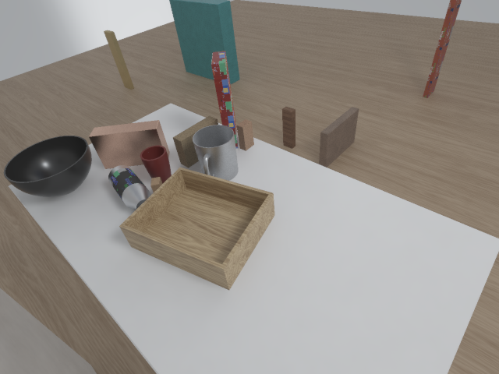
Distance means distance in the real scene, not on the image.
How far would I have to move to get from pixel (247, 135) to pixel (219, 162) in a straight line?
about 14.0 cm
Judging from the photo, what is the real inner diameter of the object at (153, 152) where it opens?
about 4.9 cm
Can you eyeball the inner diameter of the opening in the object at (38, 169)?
about 16.7 cm
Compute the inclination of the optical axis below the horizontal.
about 41°
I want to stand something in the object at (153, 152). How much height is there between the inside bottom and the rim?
about 7.4 cm
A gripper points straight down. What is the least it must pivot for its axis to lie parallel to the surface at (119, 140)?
about 0°
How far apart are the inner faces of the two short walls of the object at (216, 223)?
about 20.4 cm
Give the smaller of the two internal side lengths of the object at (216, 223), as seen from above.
about 16.5 cm
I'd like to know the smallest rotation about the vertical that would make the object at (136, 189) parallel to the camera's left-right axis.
about 52°
